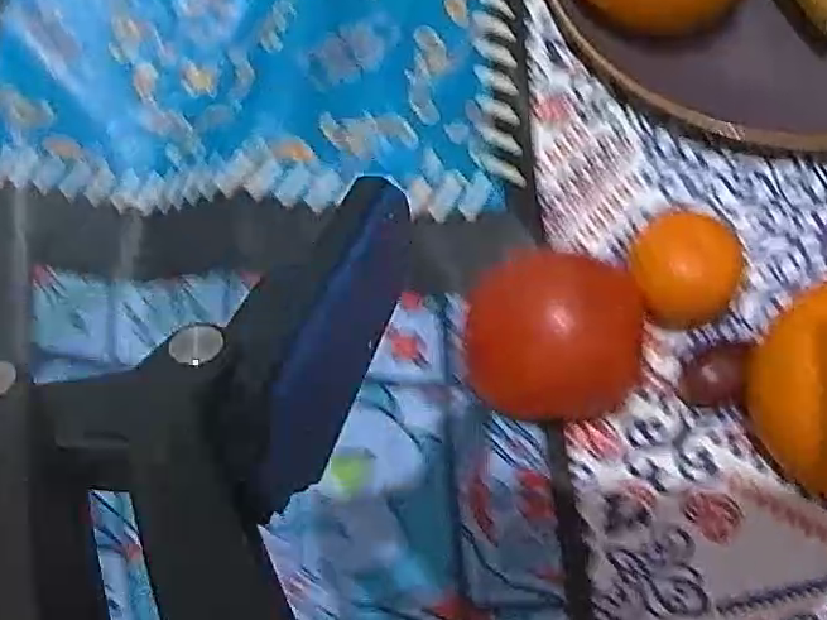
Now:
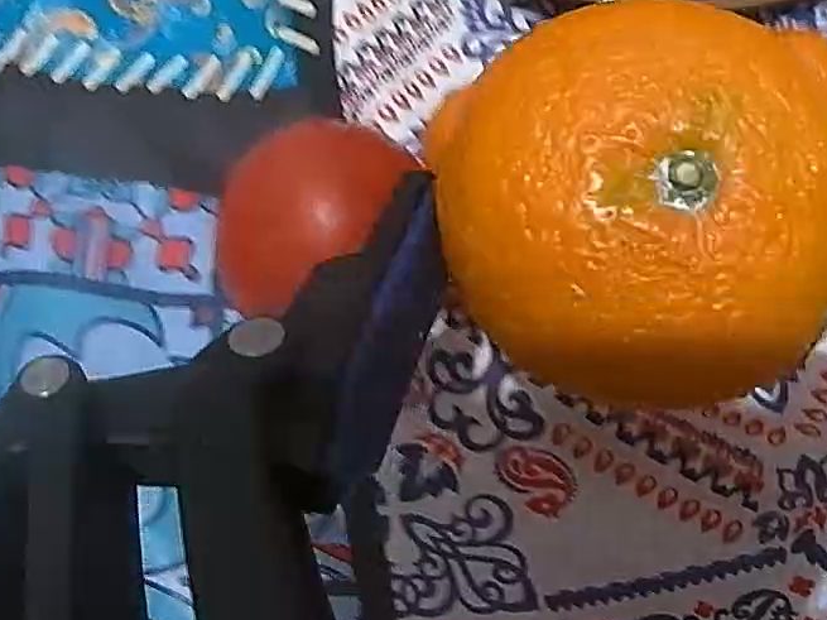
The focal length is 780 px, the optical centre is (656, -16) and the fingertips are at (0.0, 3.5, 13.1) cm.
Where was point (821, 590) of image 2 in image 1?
out of view
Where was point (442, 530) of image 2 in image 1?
[636, 557]
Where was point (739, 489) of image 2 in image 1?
out of view
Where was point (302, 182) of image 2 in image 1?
[544, 299]
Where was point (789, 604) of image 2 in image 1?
out of view
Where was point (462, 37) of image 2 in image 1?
[642, 166]
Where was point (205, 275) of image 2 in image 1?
[434, 365]
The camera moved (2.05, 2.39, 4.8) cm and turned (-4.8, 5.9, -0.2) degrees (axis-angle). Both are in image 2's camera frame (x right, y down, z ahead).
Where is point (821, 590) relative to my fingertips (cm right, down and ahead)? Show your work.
Match in image 1: out of view, so can't triangulate
Estimated depth ~ 11.9 cm
Right of the camera ~ 3.3 cm
Down from the camera ~ 12.2 cm
From the fingertips = (right, down, depth) - fingertips = (3.3, 12.2, 11.9) - (0.0, 3.5, 13.1) = (3.3, 8.7, -1.2) cm
Would the fingertips close on that exact spot? no
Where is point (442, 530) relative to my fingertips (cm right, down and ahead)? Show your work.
Match in image 1: (636, 557)
Lens distortion: too large to triangulate
Estimated depth ~ 12.4 cm
Right of the camera ~ -4.3 cm
Down from the camera ~ 11.0 cm
From the fingertips = (right, down, depth) - fingertips = (-4.3, 11.0, 12.4) - (0.0, 3.5, 13.1) = (-4.3, 7.5, -0.7) cm
Would the fingertips close on that exact spot? no
